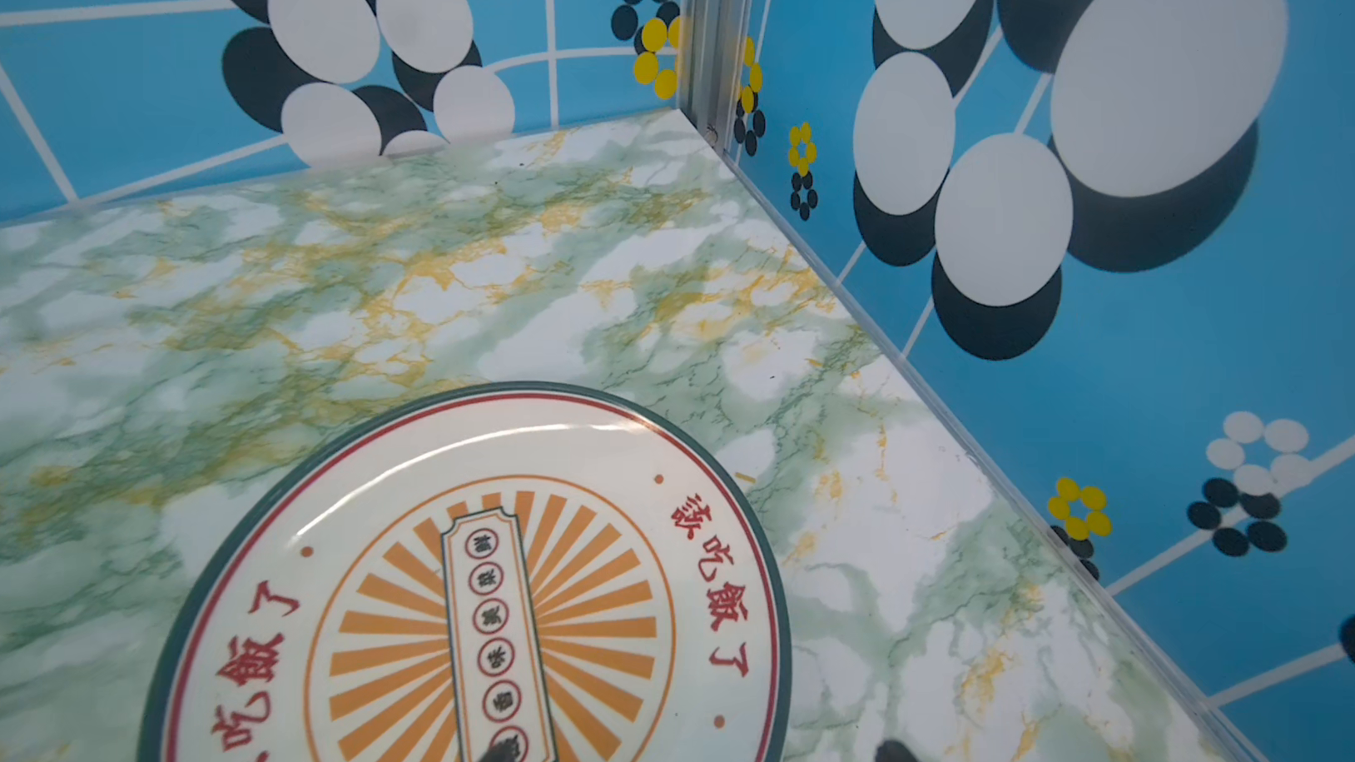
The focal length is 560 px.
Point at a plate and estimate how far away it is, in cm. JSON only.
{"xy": [508, 572], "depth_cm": 19.1}
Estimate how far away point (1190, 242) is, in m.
0.219
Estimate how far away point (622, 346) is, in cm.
28.9
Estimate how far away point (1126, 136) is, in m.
0.227
